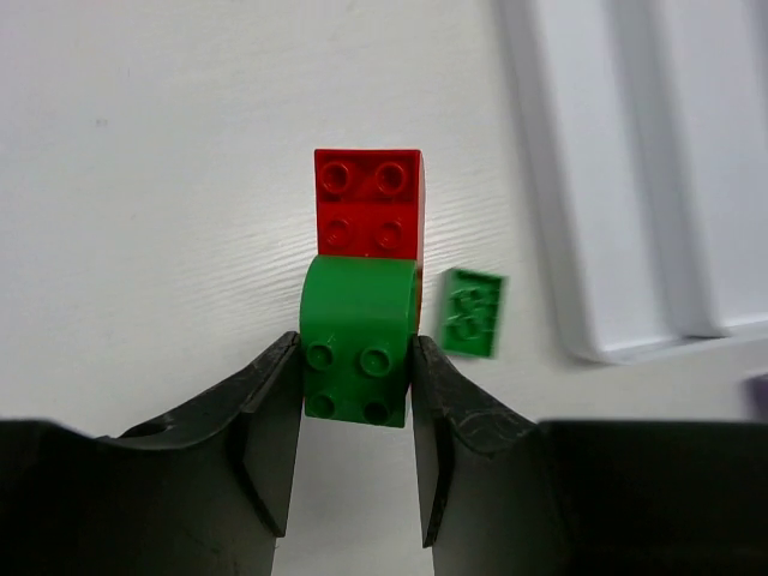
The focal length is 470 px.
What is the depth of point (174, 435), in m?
0.07
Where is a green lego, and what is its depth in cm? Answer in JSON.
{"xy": [358, 300], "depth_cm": 13.3}
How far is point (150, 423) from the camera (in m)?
0.08
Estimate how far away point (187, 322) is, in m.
0.26
